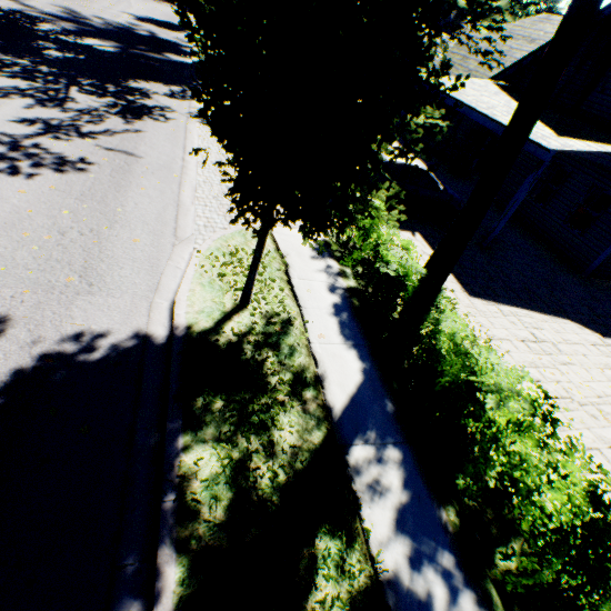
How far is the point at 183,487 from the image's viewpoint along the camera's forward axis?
12.3 ft

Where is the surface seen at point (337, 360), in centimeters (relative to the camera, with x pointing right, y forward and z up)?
(51, 577, -89)

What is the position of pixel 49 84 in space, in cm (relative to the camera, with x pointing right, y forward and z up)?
(-781, 1077, 673)

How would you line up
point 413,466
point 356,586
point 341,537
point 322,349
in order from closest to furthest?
1. point 356,586
2. point 341,537
3. point 413,466
4. point 322,349

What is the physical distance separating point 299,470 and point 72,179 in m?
7.37

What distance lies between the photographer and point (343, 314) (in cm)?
670

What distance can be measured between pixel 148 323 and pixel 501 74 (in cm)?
1888

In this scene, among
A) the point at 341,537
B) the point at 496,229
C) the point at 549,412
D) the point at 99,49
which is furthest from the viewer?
the point at 99,49

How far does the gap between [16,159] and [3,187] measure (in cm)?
121

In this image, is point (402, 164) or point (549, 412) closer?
point (549, 412)

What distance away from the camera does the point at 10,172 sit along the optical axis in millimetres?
6954

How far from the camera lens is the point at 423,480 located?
4652 millimetres

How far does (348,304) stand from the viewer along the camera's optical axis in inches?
274

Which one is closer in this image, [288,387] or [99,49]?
[288,387]

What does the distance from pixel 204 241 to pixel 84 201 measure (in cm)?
243

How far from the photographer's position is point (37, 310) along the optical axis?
16.1 ft

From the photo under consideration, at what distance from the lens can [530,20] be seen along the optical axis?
20184mm

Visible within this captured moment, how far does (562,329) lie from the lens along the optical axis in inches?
360

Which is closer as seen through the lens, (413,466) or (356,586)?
(356,586)

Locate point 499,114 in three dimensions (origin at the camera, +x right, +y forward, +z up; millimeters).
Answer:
(6394, 11634, 6299)

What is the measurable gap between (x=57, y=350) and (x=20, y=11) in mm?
20432

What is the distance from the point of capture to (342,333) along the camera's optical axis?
6291 mm

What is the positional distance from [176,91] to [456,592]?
16950 millimetres
